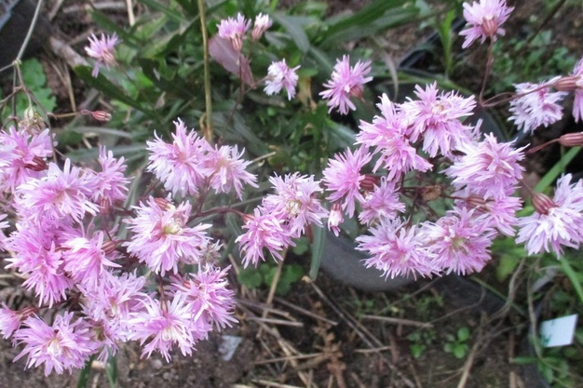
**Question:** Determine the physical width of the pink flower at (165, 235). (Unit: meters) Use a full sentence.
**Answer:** The width of the pink flower at (165, 235) is 0.027 meters.

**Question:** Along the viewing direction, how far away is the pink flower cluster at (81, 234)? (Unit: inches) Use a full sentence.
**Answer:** In camera coordinates, the pink flower cluster at (81, 234) has a depth of 11.9 inches.

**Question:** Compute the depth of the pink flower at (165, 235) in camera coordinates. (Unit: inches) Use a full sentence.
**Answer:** The distance from the camera to the pink flower at (165, 235) is 11.5 inches.

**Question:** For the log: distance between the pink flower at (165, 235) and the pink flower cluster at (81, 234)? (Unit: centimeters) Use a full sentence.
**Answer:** Between the pink flower at (165, 235) and the pink flower cluster at (81, 234), the distance is 3.3 centimeters.

